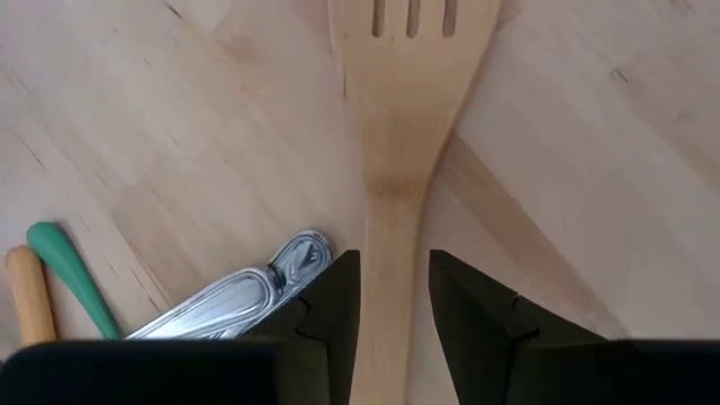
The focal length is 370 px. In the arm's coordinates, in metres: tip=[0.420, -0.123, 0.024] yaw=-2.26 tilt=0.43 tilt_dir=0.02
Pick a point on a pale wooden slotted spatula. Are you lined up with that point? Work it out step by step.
Pale wooden slotted spatula: pixel (406, 113)
Spot straight below the gripper: (409, 257)
Gap right in the image ≈ 0.001 m
Gap up in the image ≈ 0.051 m
Image right, in the arm's axes = (cos(yaw), sin(yaw)) = (cos(-2.26), sin(-2.26)) = (-0.636, -0.772)
Image up, in the arm's axes = (-sin(yaw), cos(yaw)) = (0.772, -0.636)
Move = gap right × image right + gap up × image up = 0.001 × (-0.636, -0.772) + 0.051 × (0.772, -0.636) = (0.039, -0.033) m
New position = tip + move = (0.420, -0.123) + (0.039, -0.033) = (0.459, -0.156) m
Length of the move = √(0.039² + (-0.033)²) = 0.051 m
Lined up (within 0.02 m)? 0.051 ≥ 0.02, so no
